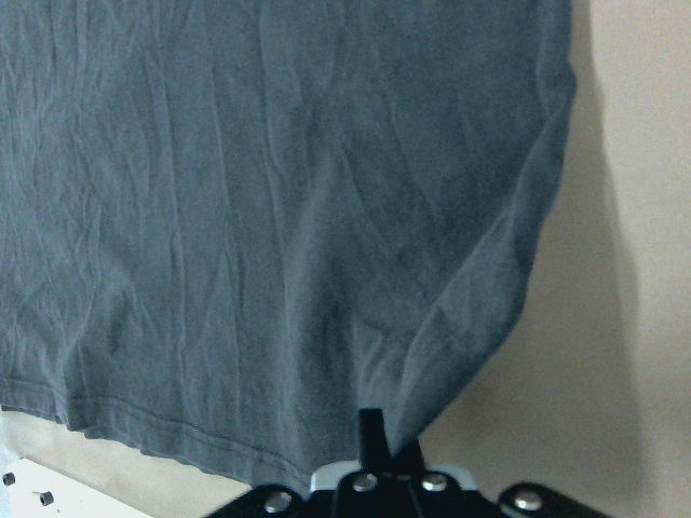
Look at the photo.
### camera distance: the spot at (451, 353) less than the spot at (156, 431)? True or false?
true

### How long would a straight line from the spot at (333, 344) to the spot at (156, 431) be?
6.0 inches

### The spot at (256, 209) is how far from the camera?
9.3 inches

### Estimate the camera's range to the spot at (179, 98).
9.9 inches

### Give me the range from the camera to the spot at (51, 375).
14.3 inches

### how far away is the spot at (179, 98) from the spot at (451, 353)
7.3 inches

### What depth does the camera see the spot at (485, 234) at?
7.1 inches

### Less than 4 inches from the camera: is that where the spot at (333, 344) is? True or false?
false

